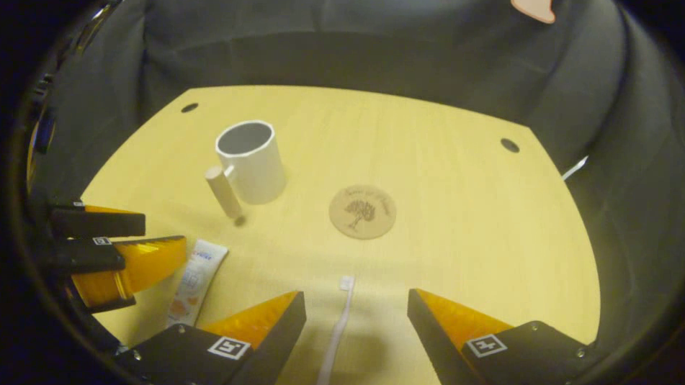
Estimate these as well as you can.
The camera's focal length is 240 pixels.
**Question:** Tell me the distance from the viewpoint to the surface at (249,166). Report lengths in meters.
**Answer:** 0.250 m.

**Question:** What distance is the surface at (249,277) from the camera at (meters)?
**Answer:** Approximately 0.242 m.

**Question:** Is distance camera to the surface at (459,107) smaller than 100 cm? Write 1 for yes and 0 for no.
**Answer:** 1

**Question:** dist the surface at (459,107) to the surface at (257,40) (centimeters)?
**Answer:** Looks like 65.3 cm.

